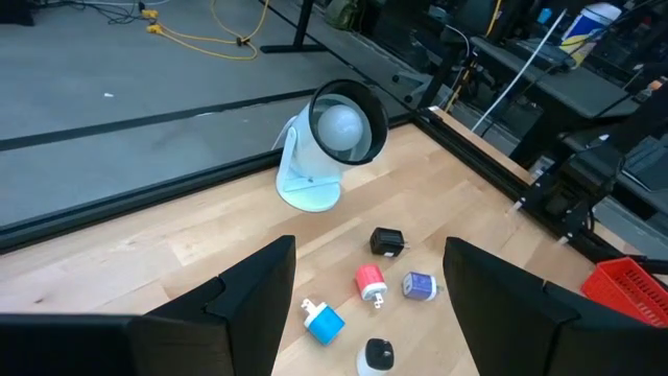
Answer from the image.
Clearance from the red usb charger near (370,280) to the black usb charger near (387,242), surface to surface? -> 1.8 inches
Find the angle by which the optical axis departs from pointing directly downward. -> 50 degrees
